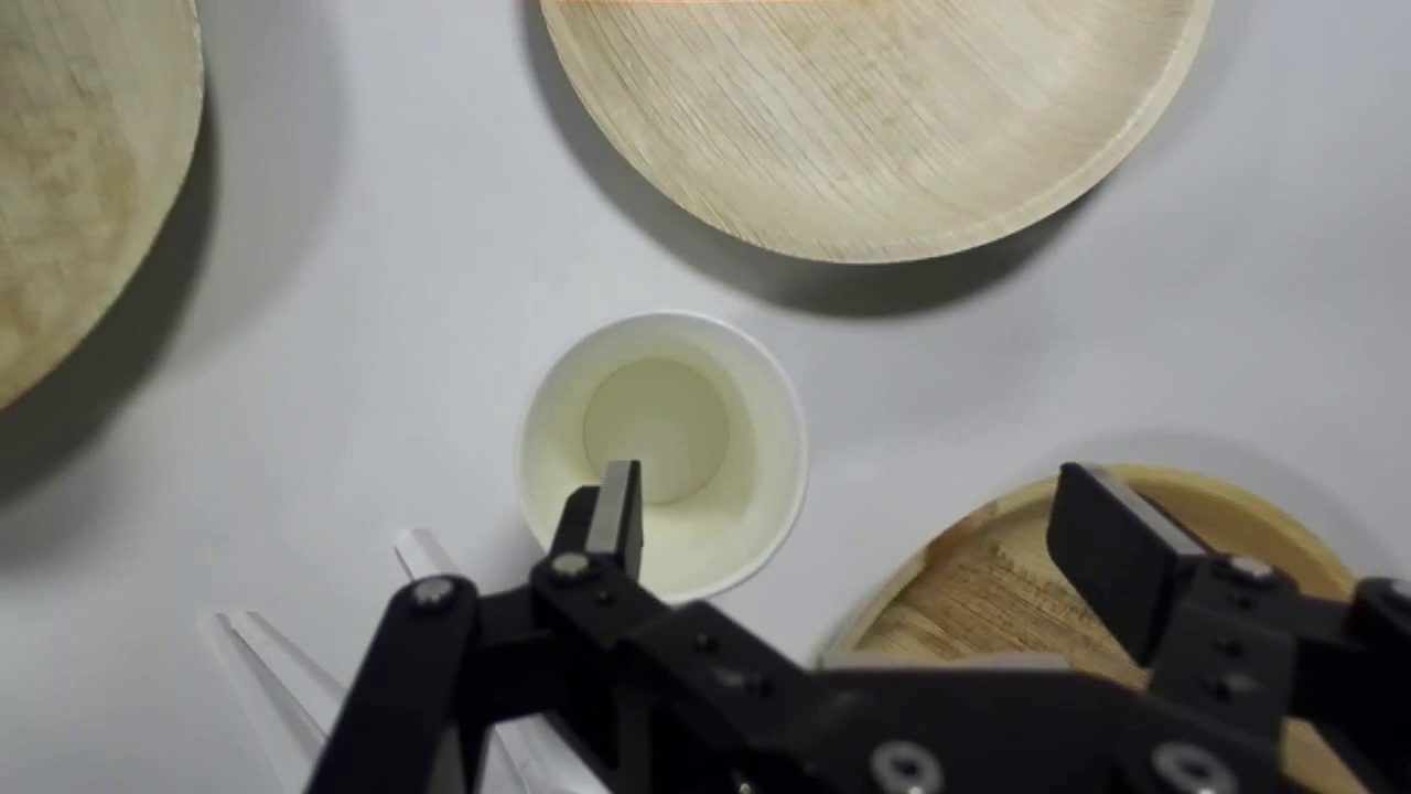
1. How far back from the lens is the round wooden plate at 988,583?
292 mm
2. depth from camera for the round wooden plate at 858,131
283 mm
